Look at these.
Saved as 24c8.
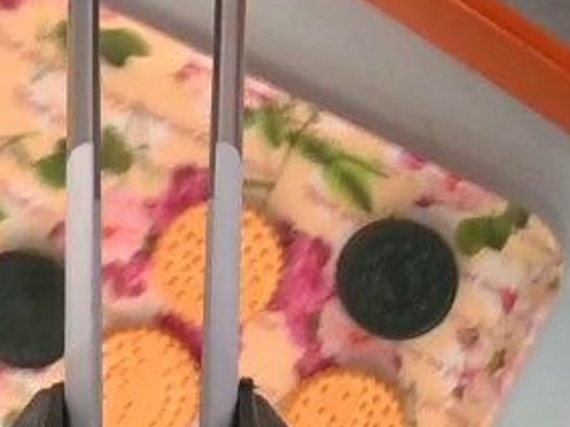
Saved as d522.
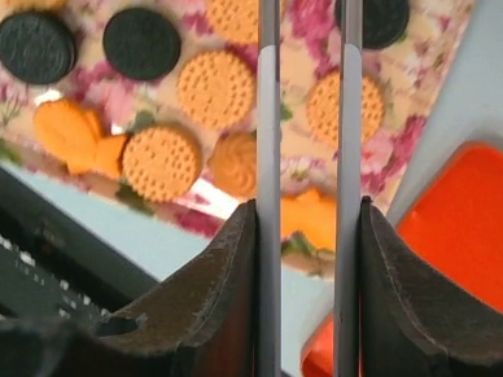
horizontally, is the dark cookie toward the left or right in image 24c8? Right.
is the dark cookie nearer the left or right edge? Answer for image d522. Left.
